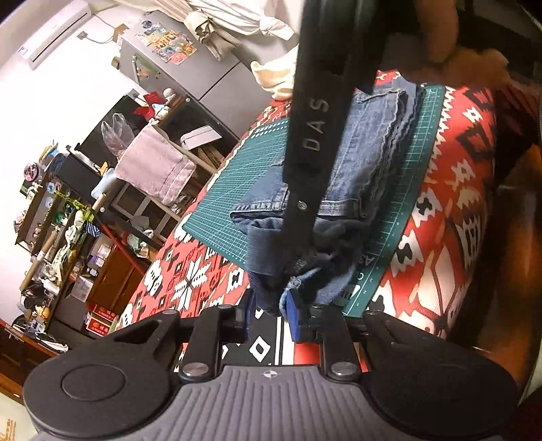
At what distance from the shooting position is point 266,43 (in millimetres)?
1392

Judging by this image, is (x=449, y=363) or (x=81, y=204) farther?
(x=81, y=204)

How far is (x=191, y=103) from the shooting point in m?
1.509

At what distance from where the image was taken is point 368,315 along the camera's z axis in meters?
0.093

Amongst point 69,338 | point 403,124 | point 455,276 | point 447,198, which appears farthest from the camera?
point 69,338

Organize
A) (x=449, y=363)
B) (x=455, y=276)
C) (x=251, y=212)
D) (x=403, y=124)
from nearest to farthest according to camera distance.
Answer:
(x=449, y=363)
(x=455, y=276)
(x=403, y=124)
(x=251, y=212)

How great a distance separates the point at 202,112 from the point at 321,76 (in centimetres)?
177.7

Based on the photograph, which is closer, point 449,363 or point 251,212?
point 449,363

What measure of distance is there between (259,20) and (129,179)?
4.027 ft

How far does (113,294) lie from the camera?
1568mm

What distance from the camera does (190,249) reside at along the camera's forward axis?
448 millimetres

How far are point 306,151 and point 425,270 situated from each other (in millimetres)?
127

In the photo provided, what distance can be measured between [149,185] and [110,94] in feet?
3.974

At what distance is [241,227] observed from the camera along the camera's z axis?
318 mm

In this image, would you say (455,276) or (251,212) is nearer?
(455,276)

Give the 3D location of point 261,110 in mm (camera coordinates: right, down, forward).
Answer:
(-77, -965, 1746)

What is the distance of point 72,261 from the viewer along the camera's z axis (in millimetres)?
1356

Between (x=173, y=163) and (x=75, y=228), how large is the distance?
3.076 feet

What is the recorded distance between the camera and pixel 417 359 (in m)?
0.058

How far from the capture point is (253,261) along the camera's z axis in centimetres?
17.3

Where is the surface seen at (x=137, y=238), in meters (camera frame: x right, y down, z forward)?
(-0.933, 0.008, 1.595)

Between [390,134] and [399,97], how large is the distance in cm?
5.7

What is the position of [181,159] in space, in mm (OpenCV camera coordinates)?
(-471, -409, 1220)
